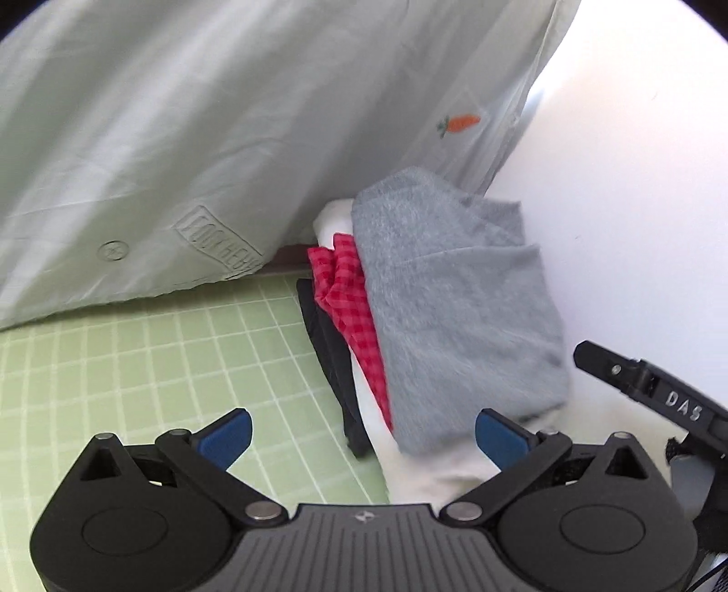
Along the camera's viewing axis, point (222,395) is 29.4 cm out.
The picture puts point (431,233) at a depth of 28.9 cm.
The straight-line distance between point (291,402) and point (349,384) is 6.0 cm.
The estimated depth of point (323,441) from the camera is 29.9 cm.
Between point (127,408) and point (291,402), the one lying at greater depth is point (291,402).
